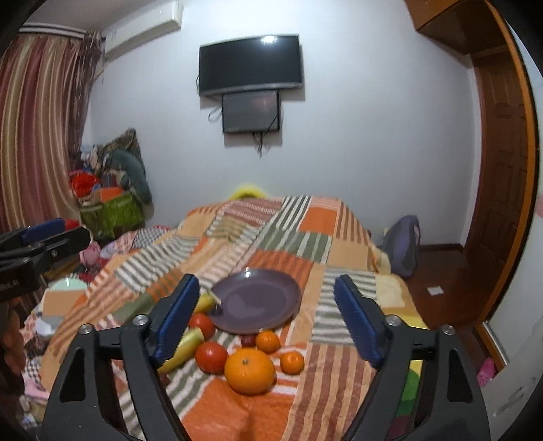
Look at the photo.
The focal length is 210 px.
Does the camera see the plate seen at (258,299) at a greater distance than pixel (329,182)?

No.

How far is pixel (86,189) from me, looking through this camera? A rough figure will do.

1.2m.

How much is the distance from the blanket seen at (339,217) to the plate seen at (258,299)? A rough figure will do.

0.5m.

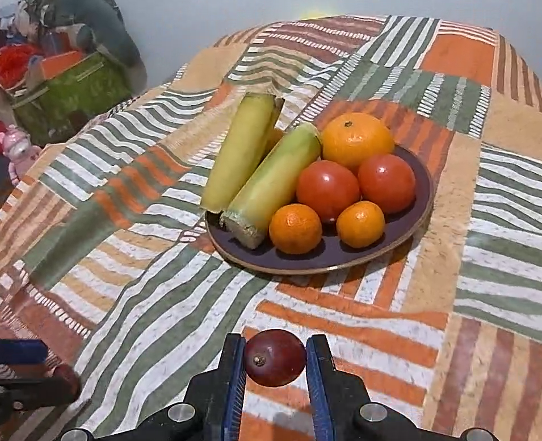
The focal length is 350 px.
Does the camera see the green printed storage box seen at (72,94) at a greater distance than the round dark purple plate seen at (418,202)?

Yes.

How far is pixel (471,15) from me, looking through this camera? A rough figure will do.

1.0m.

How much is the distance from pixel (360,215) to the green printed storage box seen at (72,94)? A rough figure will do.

1.5m.

